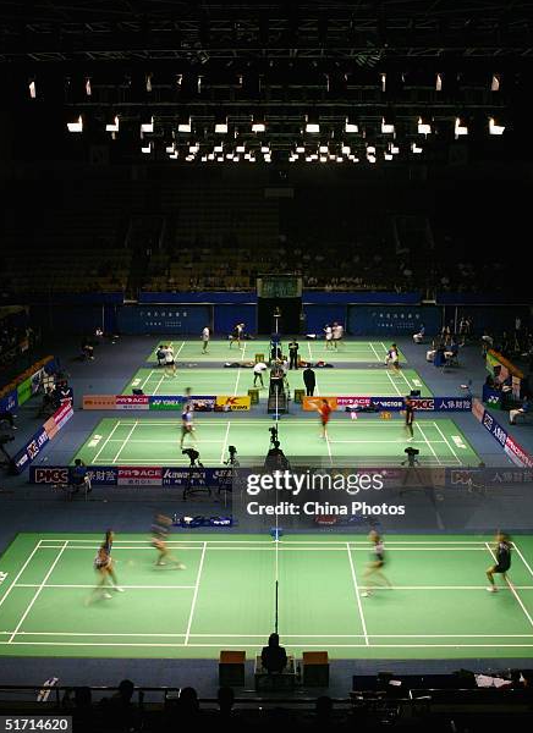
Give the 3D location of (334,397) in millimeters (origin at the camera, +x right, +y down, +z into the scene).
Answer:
(2568, 1180, 37028)

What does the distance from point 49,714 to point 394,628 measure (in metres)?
9.80

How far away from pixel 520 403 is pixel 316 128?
15788 mm

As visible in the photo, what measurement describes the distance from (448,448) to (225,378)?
1476 centimetres

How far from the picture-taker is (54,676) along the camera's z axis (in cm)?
1740

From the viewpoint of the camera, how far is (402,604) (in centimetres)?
2037

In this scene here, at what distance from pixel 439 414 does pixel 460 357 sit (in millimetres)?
12771

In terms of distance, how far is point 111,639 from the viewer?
1881 centimetres

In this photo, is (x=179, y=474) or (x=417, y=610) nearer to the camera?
(x=417, y=610)

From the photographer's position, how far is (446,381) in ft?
140

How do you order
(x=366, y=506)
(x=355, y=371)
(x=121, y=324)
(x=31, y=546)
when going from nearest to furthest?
(x=366, y=506)
(x=31, y=546)
(x=355, y=371)
(x=121, y=324)

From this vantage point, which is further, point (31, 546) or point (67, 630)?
point (31, 546)

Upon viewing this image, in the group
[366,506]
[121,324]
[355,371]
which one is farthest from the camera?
[121,324]

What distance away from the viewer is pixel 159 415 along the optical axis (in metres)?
36.8

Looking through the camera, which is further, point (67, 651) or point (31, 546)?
point (31, 546)

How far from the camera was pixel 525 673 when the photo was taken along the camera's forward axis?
15187 millimetres

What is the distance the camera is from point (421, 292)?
57.5 m

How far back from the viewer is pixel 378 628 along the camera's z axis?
19242 mm

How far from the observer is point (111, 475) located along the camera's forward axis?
2714 centimetres

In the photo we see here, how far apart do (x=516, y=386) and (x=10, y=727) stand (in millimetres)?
28946

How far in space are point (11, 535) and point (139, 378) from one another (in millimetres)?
20171

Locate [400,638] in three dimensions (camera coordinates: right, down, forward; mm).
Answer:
(2576, 5234, 18820)

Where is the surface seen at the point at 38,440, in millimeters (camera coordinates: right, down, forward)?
(-7216, 2341, 30970)
